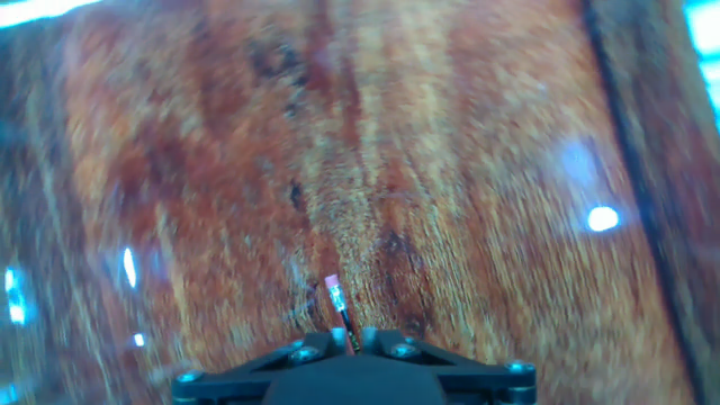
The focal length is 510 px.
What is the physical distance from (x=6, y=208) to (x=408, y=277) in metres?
0.272

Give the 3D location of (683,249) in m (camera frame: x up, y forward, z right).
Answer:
(-0.032, 0.320, 0.201)

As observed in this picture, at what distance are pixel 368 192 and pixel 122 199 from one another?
0.535 feet

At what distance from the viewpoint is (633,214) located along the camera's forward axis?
322 mm

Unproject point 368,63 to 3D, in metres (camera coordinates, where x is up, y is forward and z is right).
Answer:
(0.088, 0.332, 0.003)

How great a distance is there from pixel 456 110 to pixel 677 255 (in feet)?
0.544

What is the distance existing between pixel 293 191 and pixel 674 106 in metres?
0.248

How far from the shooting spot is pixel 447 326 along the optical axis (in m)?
0.327

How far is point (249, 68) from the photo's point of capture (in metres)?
0.336

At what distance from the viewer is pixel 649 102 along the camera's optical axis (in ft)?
1.060

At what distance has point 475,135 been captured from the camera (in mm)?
328

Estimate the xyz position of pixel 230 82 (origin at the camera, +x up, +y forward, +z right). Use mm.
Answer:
(76, 336, -88)

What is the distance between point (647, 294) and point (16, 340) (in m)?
0.410

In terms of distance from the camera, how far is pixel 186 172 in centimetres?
33.6

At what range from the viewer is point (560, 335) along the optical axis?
1.062 feet

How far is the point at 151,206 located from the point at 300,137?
109 millimetres

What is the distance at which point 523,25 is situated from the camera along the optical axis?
1.077 feet

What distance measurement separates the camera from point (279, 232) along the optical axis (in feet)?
1.089
